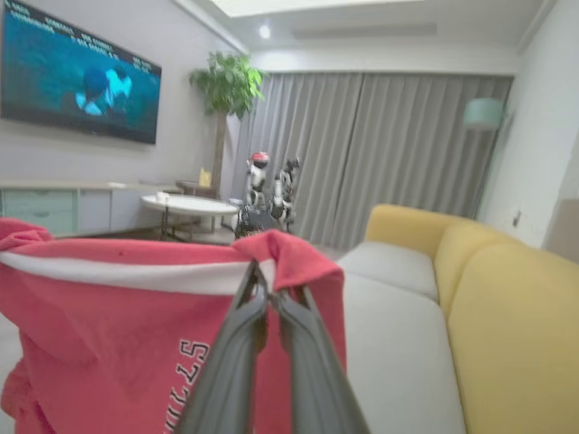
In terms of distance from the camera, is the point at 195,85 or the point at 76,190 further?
the point at 195,85

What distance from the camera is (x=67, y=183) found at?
6.463 ft

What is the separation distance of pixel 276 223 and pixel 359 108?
1671 mm

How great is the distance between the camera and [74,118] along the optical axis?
2.112 meters

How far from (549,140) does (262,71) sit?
295.5cm

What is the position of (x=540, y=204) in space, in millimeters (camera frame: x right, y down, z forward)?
(1232, -59, 1513)

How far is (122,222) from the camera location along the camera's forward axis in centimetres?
229.7

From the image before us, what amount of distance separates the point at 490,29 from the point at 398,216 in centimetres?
190.4

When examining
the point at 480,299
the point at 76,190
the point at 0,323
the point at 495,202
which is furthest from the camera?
the point at 495,202

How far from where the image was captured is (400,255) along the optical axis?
218.1cm

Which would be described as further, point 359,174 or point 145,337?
point 359,174

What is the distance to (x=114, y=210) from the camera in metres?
2.214

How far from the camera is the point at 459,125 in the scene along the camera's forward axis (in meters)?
3.151

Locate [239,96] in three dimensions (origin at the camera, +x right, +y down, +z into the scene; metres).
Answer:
(-0.541, -1.280, 3.261)

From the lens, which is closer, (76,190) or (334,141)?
(76,190)

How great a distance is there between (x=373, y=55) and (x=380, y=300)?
10.011 feet

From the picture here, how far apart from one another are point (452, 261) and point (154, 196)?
205.1 cm

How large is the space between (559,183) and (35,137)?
9.878 feet

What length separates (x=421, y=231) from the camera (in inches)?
97.62

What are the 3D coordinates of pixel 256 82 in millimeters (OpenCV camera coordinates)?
(-360, -1454, 3327)

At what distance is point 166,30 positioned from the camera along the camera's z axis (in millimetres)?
2701

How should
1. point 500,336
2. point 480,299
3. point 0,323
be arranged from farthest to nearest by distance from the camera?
point 0,323 → point 480,299 → point 500,336

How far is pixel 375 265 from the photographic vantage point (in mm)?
1766
